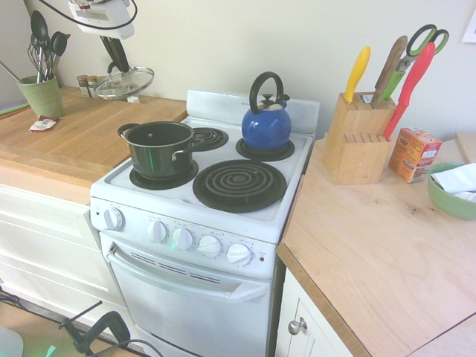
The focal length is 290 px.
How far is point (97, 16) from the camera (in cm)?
66.6
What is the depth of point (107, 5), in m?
0.615
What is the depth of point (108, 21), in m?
0.646
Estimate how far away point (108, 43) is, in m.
0.724
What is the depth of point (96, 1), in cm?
60.0
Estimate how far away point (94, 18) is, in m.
0.680
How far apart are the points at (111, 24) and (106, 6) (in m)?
0.039
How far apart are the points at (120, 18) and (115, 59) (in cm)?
13.9
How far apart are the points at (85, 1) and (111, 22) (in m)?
0.059
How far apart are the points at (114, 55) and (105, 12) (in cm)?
13.7
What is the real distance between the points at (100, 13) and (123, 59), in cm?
12.2
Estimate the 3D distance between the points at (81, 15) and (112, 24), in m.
0.137
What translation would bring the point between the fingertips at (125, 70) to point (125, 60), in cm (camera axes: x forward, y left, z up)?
-2.2, -0.8, 1.7
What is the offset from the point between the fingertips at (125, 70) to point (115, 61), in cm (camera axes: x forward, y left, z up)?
-2.3, 1.6, 1.5
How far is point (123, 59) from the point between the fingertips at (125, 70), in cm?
3.3
